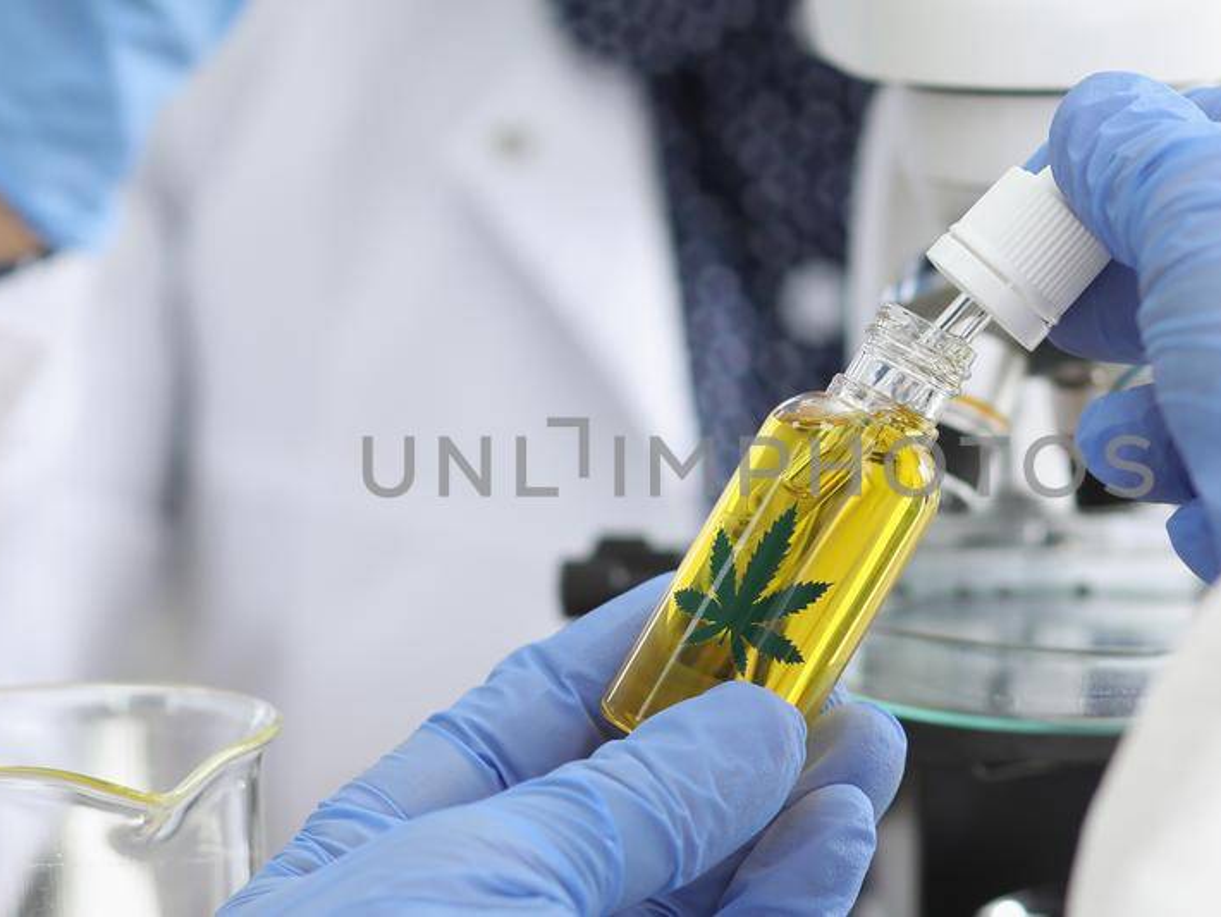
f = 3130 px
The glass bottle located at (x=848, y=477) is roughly 3.2 cm across.
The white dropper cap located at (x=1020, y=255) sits 52.5 cm from the camera.
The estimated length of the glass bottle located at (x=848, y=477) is 11.8 cm.
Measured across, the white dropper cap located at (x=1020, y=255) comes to 2.4 cm.
